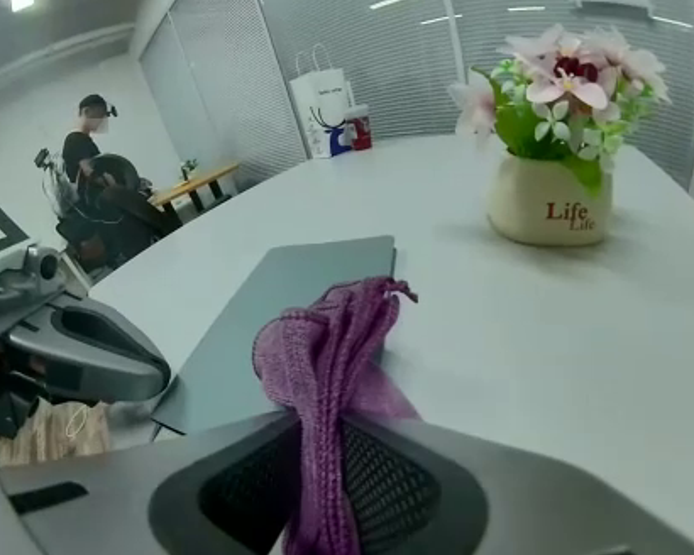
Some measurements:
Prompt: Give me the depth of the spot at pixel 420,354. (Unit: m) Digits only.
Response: 0.156

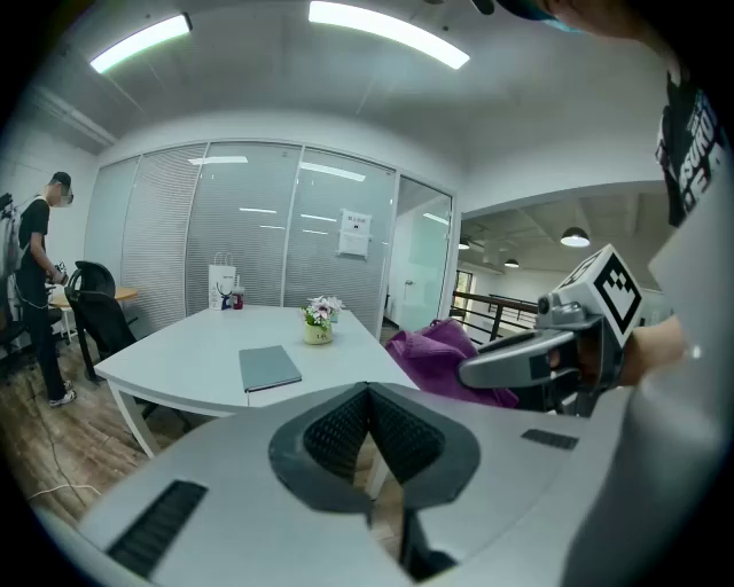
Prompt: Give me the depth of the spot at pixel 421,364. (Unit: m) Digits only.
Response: 0.146

